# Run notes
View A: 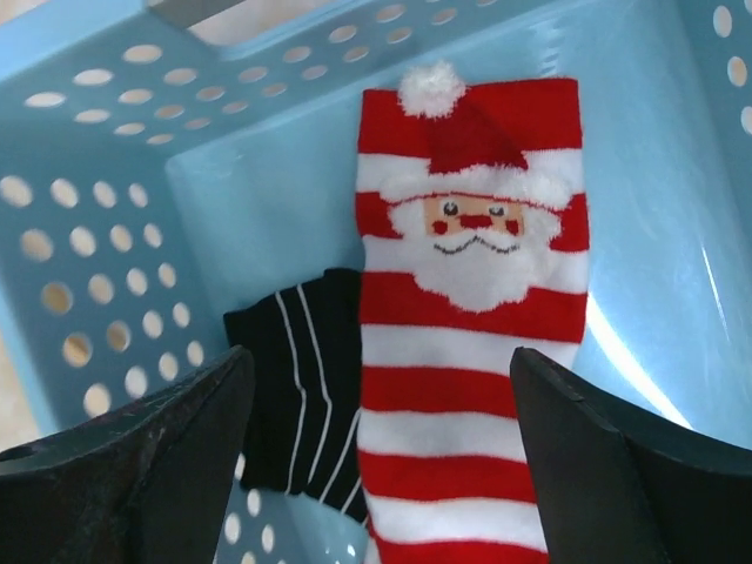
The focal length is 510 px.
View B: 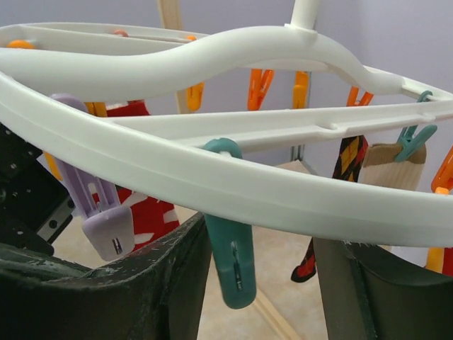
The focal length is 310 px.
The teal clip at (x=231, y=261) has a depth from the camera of 4 inches.
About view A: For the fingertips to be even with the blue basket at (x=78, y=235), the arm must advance 1 inch.
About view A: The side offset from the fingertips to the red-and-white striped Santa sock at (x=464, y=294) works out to 1 inch to the right.
